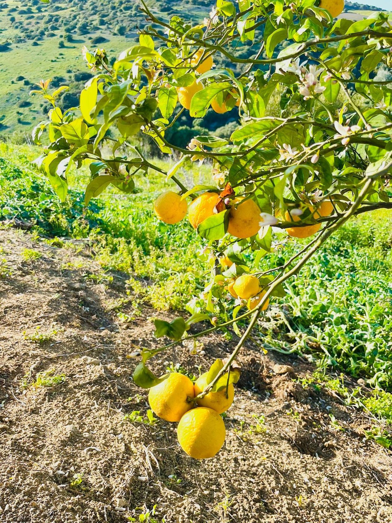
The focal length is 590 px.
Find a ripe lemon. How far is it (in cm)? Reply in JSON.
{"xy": [201, 432], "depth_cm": 78.0}
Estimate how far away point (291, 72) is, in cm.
84.3
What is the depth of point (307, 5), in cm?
91.8
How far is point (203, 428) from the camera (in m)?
0.78
